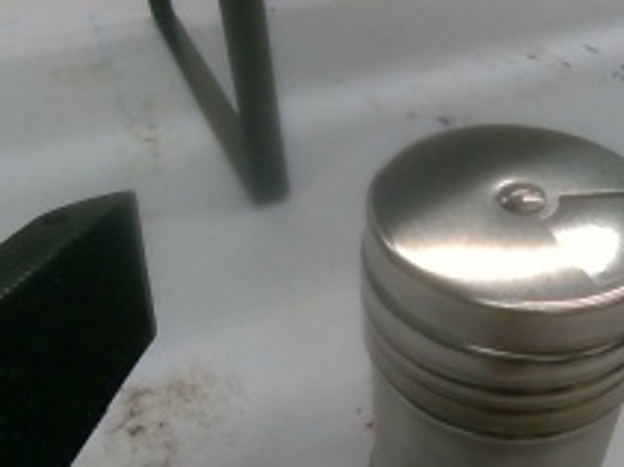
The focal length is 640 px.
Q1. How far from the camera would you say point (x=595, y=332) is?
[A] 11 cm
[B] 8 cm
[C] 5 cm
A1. B

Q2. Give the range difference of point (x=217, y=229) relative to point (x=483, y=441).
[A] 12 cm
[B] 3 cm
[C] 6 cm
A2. A

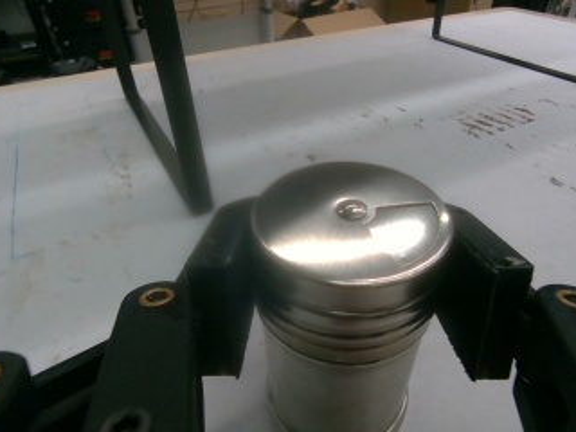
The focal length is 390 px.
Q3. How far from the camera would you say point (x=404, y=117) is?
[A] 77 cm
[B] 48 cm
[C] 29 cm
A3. C

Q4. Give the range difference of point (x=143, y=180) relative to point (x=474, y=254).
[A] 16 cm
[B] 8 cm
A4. A

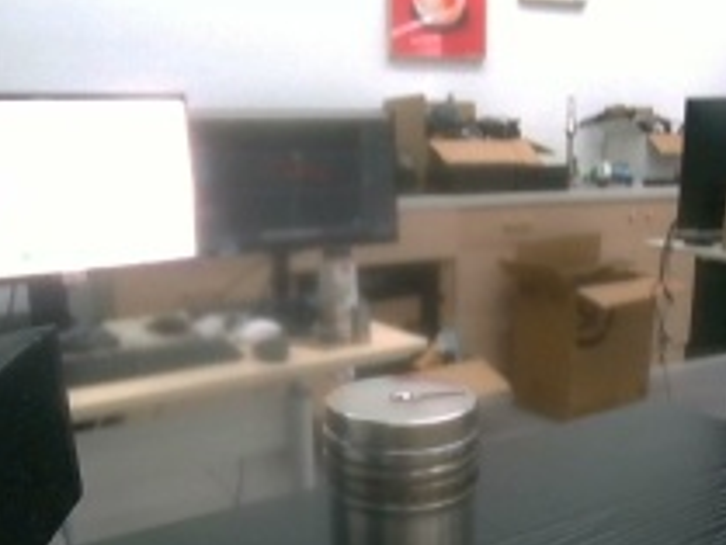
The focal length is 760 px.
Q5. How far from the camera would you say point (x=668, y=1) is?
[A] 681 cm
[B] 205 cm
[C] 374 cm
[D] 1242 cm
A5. C

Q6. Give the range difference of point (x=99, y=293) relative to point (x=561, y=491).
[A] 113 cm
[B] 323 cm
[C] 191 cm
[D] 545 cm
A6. C

